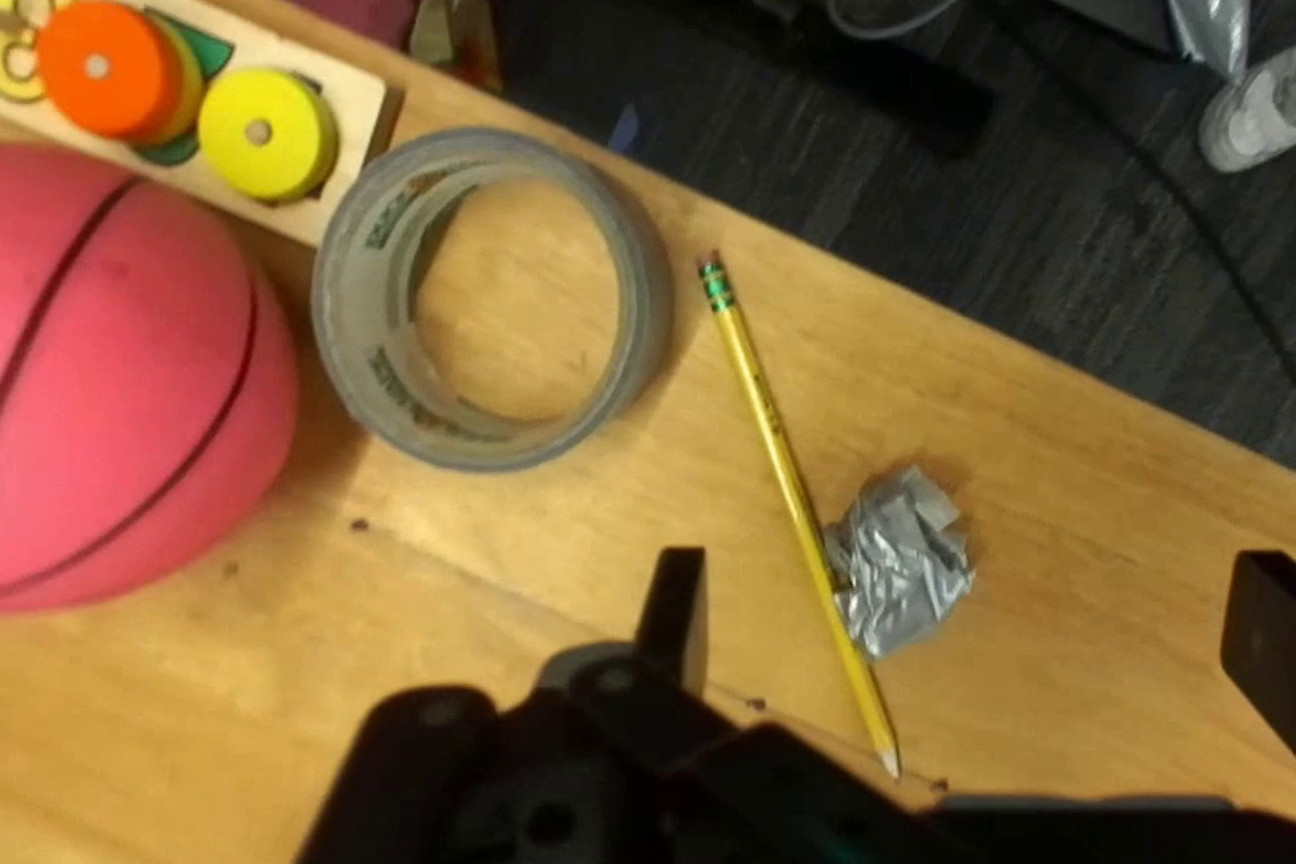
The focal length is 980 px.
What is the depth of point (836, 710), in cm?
32.8
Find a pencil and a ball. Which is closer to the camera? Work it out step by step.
Pencil: pixel (732, 324), depth ≈ 30.1 cm
Ball: pixel (111, 340), depth ≈ 21.7 cm
Comparison: 21.7 < 30.1
Answer: ball
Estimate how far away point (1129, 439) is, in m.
0.311
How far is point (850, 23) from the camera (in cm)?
111.4
